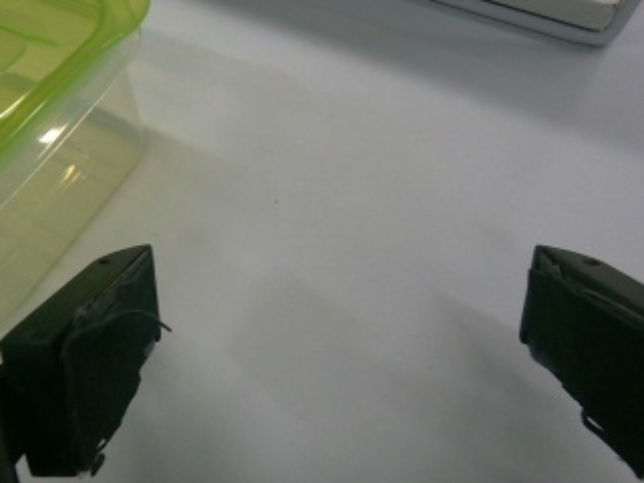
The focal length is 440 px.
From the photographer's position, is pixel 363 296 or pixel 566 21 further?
pixel 566 21

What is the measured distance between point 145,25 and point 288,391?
160 millimetres

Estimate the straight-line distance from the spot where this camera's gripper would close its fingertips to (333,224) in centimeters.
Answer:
2.5

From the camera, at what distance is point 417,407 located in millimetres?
111

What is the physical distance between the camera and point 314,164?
145 millimetres

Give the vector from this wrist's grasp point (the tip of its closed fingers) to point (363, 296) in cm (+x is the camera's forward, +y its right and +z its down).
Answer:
(1.1, 0.8, 0.9)

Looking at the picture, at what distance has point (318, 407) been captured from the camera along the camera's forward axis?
0.11 metres

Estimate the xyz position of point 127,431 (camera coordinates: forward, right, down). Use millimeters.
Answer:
(110, -50, 49)

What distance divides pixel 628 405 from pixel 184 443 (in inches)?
3.71

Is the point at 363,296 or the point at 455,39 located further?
the point at 455,39

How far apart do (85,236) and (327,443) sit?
9.7cm

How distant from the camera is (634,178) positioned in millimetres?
138

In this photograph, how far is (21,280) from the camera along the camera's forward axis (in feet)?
0.43

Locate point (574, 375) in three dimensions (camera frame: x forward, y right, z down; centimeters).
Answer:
(8.0, 4.5, 2.4)

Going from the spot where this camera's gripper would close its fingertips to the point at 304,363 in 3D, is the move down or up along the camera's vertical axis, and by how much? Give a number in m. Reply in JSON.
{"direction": "down", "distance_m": 0.026}

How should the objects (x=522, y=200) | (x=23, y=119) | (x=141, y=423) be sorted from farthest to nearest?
(x=522, y=200) > (x=141, y=423) > (x=23, y=119)

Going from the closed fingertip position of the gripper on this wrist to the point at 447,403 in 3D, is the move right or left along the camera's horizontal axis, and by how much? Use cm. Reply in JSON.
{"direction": "right", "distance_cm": 2.8}

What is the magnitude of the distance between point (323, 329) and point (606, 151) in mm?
107

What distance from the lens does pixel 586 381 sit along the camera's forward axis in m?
0.08

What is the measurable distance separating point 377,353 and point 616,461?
0.06 metres

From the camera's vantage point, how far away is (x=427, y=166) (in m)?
0.14

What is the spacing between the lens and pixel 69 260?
0.13 metres

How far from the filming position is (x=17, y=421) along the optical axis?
0.06 metres

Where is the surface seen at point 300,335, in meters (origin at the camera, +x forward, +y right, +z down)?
(0.120, -0.006, 0.026)

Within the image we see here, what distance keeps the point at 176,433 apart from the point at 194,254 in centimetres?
5.0

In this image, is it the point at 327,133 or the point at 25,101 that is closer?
the point at 25,101

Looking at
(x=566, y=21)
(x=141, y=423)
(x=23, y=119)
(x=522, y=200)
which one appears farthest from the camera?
(x=566, y=21)
